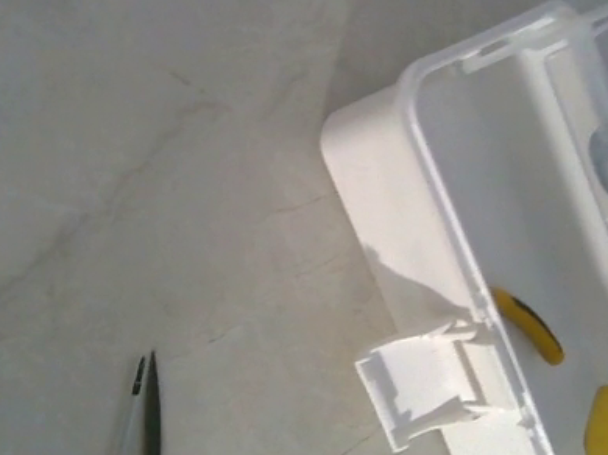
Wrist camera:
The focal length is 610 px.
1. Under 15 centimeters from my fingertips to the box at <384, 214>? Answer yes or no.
No
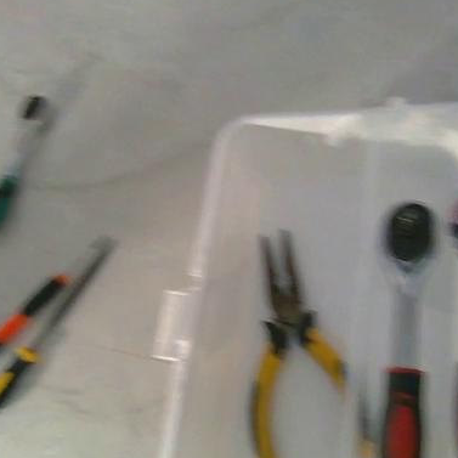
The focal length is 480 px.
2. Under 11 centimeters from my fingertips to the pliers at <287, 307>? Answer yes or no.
No
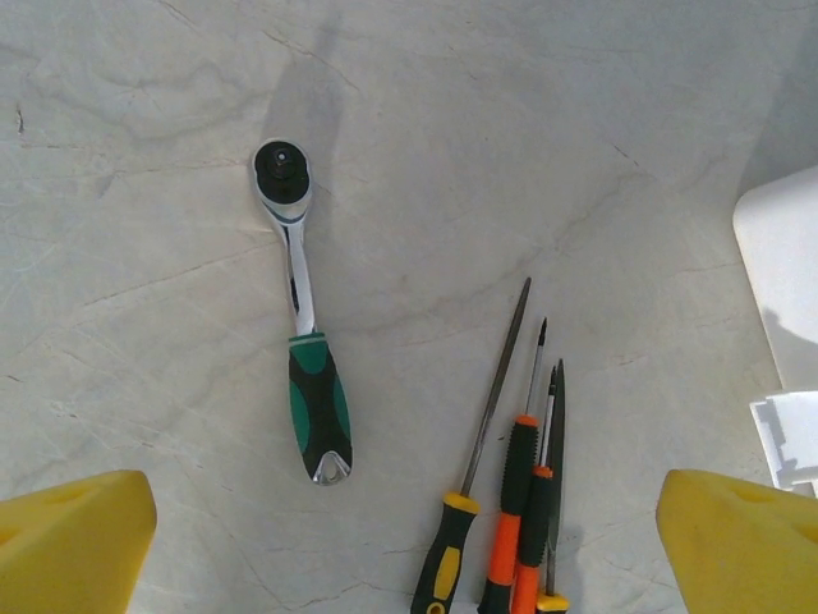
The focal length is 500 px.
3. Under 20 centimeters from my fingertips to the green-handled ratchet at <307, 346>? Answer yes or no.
Yes
